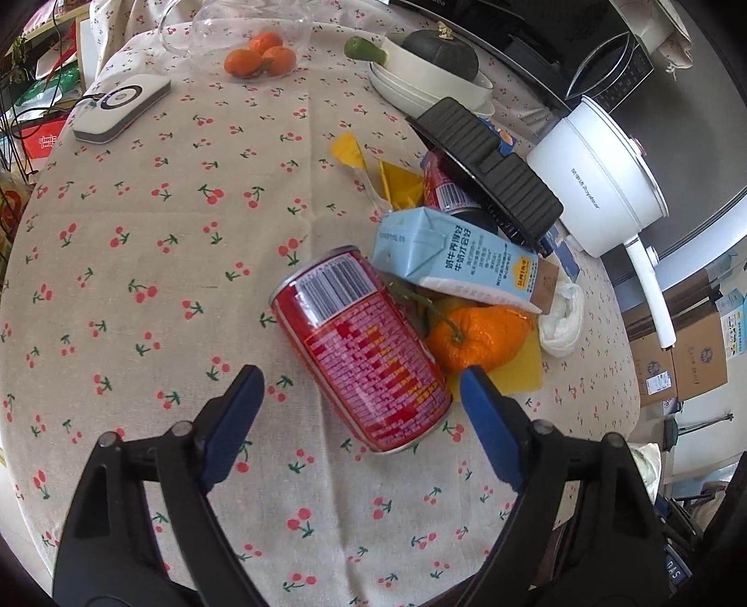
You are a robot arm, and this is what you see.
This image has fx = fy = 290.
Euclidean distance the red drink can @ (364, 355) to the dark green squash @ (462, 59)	341 mm
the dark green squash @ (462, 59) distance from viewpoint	234 mm
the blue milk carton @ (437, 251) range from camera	131 mm
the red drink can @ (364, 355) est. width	45 mm
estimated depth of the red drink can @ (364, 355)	107 mm
